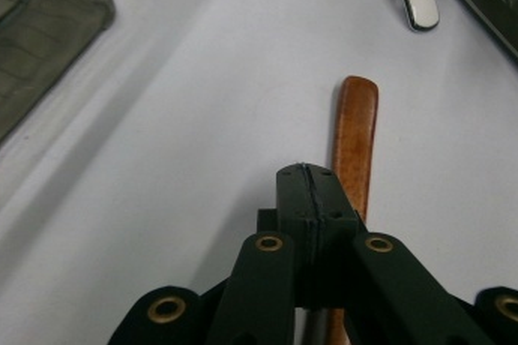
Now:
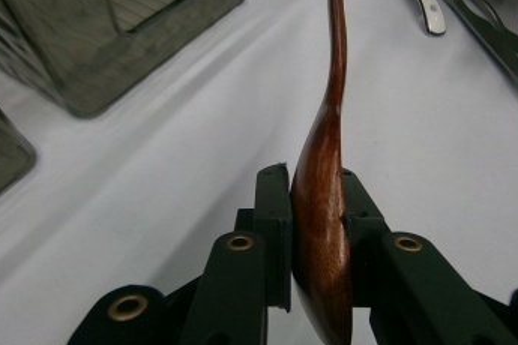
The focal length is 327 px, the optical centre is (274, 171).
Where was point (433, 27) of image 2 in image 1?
[420, 18]
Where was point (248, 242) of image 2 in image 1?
on the gripper
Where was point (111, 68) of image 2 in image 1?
out of view
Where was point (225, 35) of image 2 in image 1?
[88, 93]
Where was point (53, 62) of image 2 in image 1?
out of view
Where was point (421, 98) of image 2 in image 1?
[419, 152]
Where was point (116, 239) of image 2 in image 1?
out of view
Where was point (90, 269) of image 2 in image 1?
out of view
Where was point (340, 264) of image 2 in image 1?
moved
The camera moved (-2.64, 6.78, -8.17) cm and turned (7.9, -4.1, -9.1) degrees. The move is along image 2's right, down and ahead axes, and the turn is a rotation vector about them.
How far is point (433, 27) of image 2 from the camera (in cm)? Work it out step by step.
Same point in image 1: (420, 18)
Lens distortion: small
Corrected for the turn = (420, 18) rotated by (-7.9, 4.1, 9.1) degrees = (460, 91)
Disparity in y = 91 - 27 = 64 px
Pixels from centre = 91 - 171 = -80 px
Depth = (focal length · move down - pixels from centre · move ahead) / disparity = (327 · 6.78 - (-80) · (-8.17)) / 64 = (2217.06 - 653.6) / 64 = 1563.46 / 64 = 24.4 cm
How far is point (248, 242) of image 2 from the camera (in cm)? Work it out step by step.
Same point in image 1: it moves with the camera, so can't triangulate
Depth by eye ≈ 7.1 cm
